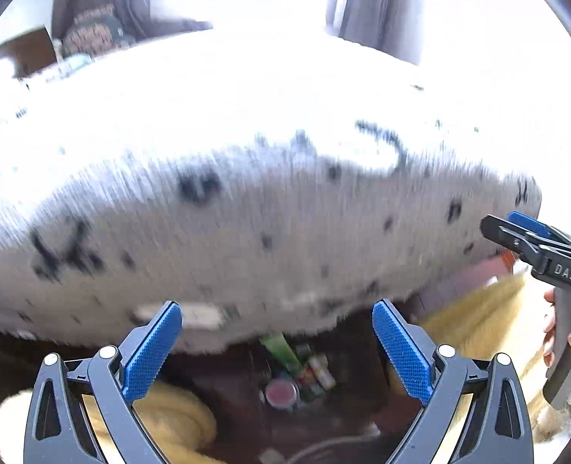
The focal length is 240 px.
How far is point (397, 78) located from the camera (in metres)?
0.445

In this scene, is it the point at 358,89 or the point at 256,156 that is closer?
the point at 256,156

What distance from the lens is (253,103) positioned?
0.211 meters

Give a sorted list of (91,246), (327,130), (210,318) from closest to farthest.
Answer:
(91,246)
(327,130)
(210,318)

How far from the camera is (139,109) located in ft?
0.660

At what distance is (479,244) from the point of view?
27.7 centimetres

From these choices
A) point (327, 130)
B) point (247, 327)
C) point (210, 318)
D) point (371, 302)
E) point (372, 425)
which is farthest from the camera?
point (372, 425)

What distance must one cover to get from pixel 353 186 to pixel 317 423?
19.73 inches

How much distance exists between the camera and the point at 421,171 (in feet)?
0.614

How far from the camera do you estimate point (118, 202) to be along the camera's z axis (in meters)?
0.132

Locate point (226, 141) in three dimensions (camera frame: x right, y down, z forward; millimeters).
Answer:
(-44, -69, 165)

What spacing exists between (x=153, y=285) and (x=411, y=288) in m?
0.318

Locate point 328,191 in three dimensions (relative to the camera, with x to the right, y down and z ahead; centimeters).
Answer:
(3.1, -2.9, 16.6)

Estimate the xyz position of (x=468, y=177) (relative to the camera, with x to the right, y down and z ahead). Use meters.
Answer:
(0.210, -0.064, 0.205)

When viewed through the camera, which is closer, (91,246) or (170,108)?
(91,246)

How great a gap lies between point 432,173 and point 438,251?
101 millimetres

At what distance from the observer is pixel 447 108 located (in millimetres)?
371

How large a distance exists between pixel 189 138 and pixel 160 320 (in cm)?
13.7

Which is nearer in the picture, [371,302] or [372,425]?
[371,302]

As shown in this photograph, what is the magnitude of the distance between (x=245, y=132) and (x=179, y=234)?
0.306 ft

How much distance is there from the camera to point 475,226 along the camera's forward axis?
0.236 m

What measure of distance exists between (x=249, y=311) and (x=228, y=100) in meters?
0.214

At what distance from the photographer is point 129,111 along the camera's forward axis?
0.199 metres
